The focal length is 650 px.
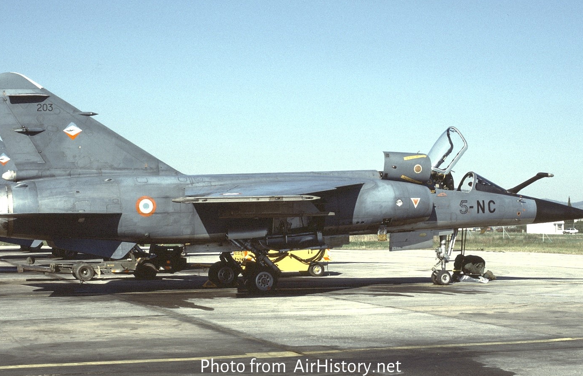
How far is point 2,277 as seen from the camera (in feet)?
75.9

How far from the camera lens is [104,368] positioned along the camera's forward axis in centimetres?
775

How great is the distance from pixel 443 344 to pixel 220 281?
10602 mm

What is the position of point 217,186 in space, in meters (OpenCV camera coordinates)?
(-1.90, -0.03, 16.73)

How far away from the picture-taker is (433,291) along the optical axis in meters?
17.1

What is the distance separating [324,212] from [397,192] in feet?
6.78

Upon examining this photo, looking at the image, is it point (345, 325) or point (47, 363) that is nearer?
point (47, 363)

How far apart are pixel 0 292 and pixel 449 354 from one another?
13288 mm

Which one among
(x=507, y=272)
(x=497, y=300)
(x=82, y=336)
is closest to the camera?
(x=82, y=336)

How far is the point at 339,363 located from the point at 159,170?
9.95 meters

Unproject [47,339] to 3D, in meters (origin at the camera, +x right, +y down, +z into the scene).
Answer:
(-3.66, 2.28, 9.76)

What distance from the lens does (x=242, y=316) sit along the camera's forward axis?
12379 mm

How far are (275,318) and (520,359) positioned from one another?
4969 millimetres

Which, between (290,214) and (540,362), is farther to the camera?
(290,214)

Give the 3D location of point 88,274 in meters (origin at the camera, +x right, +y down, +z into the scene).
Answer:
(-5.49, 2.35, 17.64)

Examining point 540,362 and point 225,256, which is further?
point 225,256

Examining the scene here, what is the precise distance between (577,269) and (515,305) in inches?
561

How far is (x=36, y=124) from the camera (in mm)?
15770

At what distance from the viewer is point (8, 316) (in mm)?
12340

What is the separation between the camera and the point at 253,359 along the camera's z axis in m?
8.26

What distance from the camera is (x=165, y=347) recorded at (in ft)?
30.0

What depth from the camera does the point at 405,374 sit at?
743 cm

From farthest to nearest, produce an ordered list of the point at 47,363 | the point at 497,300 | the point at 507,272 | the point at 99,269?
the point at 507,272, the point at 99,269, the point at 497,300, the point at 47,363
